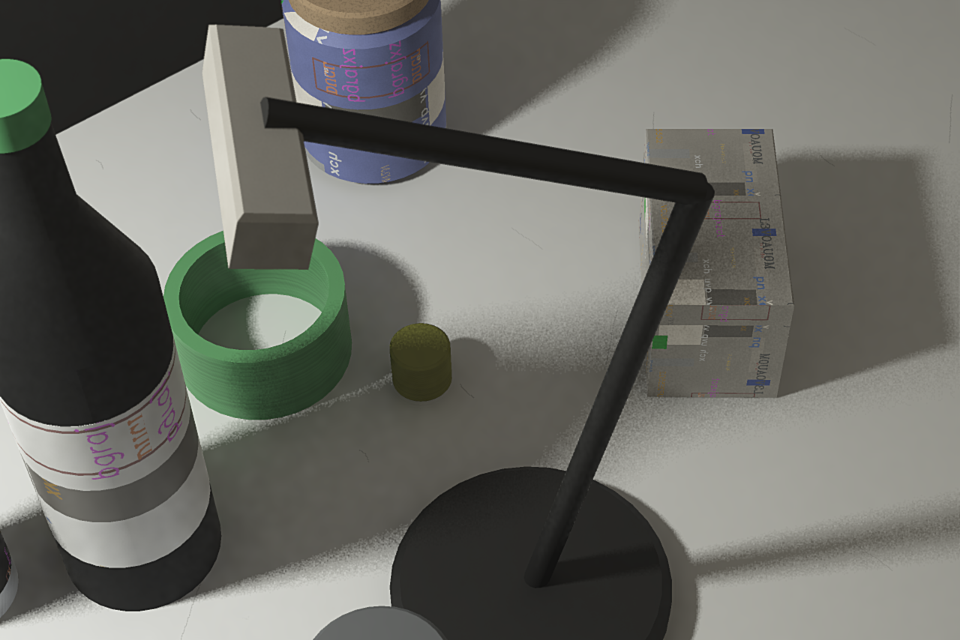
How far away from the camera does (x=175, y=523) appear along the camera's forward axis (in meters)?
0.783

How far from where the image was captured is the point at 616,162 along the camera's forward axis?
0.601 metres

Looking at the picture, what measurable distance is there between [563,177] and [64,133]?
0.512 m

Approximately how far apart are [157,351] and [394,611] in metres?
0.143

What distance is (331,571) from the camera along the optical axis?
0.833 metres

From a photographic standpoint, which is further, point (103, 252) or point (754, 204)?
point (754, 204)

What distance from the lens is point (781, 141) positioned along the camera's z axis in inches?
39.68

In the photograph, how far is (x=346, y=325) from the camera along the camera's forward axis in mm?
892

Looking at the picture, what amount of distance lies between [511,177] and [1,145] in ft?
1.396

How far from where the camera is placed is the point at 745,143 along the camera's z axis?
0.901 m

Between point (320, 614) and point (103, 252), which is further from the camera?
point (320, 614)

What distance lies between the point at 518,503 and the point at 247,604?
13.7 centimetres

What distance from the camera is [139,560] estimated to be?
2.585 feet

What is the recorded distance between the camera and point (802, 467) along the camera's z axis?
0.865 m

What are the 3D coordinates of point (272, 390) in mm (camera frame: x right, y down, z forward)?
(-104, 35, 872)

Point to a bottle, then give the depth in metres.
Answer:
[94, 378], 0.685 metres

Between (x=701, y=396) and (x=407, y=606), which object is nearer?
(x=407, y=606)

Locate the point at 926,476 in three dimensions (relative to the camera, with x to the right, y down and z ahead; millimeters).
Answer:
(221, 77, 861)
